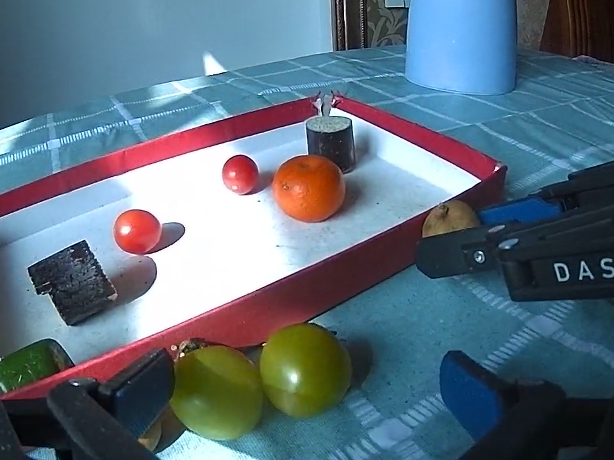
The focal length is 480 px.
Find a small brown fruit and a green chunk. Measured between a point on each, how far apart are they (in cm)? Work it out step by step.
Small brown fruit: pixel (449, 218), depth ~ 21.0 cm
Green chunk: pixel (27, 362), depth ~ 15.3 cm
Offset in the image plane ~ 17.8 cm
Depth offset = 21.0 - 15.3 = 5.7 cm
Straight-line distance = sqrt(offset in the image plane**2 + depth offset**2) = sqrt(17.8**2 + 5.7**2) = 18.7 cm
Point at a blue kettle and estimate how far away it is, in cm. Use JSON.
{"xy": [461, 2], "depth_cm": 49.3}
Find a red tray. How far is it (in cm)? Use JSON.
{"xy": [220, 312], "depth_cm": 17.7}
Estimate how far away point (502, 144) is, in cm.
38.3
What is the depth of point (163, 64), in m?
1.046
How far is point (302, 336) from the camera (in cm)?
16.5
